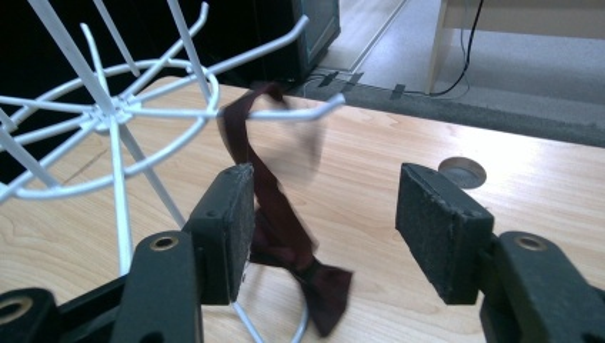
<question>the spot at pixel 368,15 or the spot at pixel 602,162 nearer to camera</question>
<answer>spot at pixel 602,162</answer>
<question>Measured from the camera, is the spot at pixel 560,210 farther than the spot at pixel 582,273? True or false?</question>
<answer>true</answer>
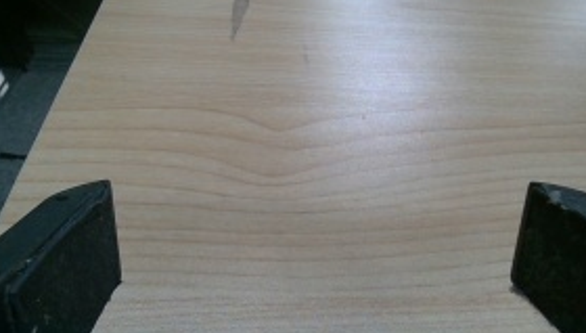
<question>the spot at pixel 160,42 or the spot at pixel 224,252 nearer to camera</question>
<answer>spot at pixel 224,252</answer>
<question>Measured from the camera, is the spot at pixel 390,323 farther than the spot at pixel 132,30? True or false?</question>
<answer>false</answer>
